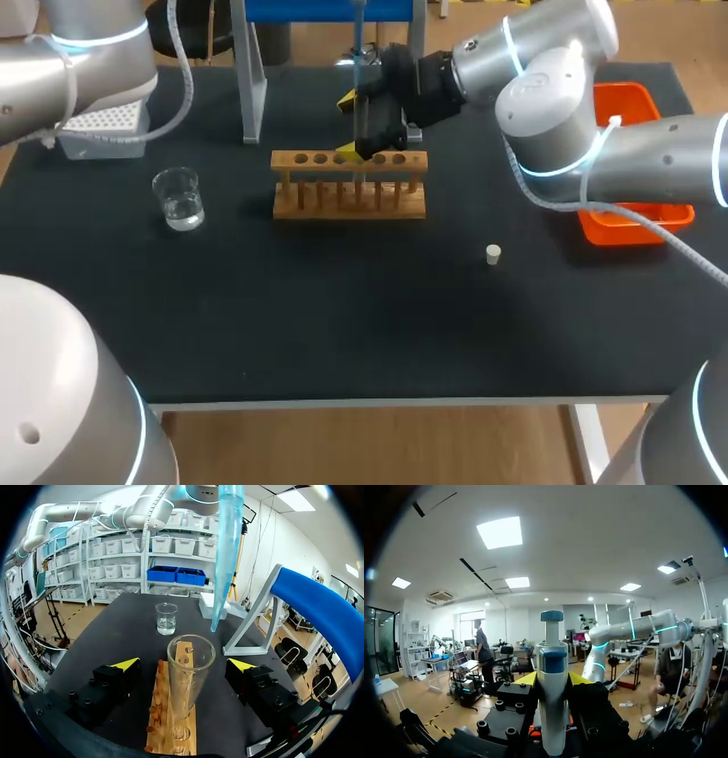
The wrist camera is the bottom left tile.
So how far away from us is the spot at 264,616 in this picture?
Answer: 1841 mm
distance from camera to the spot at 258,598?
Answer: 237 mm
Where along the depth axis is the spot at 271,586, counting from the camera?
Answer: 208 mm
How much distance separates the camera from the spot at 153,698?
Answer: 178 mm
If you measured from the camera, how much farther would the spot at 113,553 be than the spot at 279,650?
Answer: 636 mm
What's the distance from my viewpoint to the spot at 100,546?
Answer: 1376 mm
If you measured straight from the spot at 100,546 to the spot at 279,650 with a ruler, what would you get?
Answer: 2807 mm
